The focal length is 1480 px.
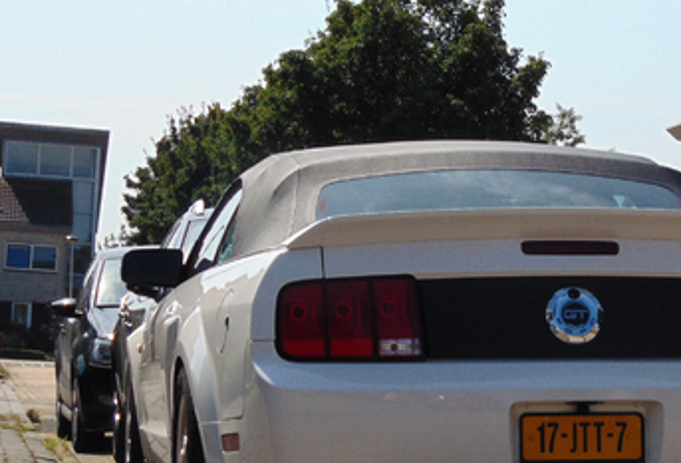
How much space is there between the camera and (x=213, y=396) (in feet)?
16.3

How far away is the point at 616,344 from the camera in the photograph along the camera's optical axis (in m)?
4.56

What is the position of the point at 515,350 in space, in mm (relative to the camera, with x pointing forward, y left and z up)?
(4510, -536, -366)

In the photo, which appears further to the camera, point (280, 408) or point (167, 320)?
point (167, 320)

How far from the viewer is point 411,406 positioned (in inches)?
173

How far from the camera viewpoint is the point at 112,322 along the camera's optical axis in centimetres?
1233

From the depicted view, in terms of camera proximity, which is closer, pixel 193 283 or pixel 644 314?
pixel 644 314

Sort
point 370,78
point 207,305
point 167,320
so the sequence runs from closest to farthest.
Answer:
1. point 207,305
2. point 167,320
3. point 370,78

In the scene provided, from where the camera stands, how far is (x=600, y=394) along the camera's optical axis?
445 cm

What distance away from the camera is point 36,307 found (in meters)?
76.5

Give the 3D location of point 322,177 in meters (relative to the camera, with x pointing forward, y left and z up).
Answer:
(5.61, 0.07, 0.20)

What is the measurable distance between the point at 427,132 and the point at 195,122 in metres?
29.7

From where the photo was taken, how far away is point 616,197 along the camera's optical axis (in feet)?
18.5

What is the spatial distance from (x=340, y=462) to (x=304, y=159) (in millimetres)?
1742

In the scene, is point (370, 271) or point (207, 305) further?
point (207, 305)

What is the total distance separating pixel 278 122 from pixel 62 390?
25590 mm

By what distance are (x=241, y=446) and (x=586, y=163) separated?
1.99 metres

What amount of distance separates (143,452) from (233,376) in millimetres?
2569

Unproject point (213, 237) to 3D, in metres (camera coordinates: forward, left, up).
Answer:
(6.59, 0.56, -0.03)

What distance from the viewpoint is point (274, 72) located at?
129 feet

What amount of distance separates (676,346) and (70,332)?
9.86 m

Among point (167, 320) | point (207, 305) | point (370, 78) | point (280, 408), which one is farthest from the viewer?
point (370, 78)

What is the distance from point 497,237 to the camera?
458 centimetres
